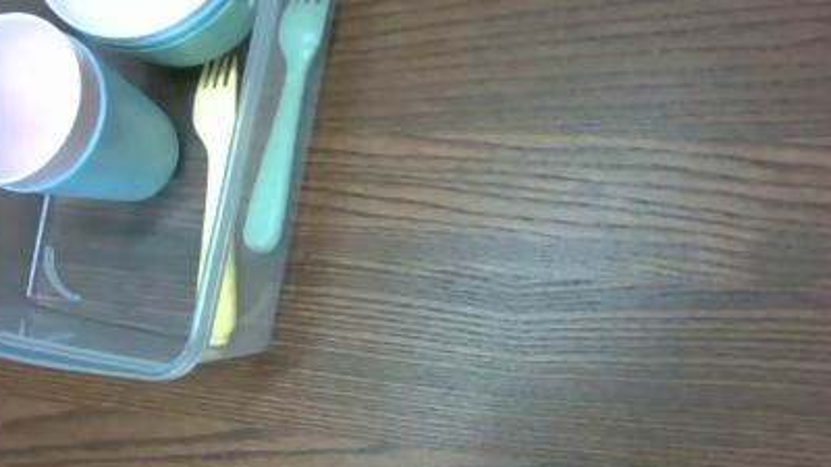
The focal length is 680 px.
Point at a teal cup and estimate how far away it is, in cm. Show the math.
Location: (48, 127)
Edges: (12, 189), (96, 58)
Apparent size = √((96 - 12)² + (189 - 58)²) = 156 px
Physical size ≈ 6.8 cm
Depth = focal length × physical size / apparent size = 680 × 6.8 / 156 = 29.6 cm
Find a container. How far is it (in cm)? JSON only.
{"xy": [48, 281], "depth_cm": 39.8}
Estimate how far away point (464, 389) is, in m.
0.339
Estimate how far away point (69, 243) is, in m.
0.398
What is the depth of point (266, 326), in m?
0.359
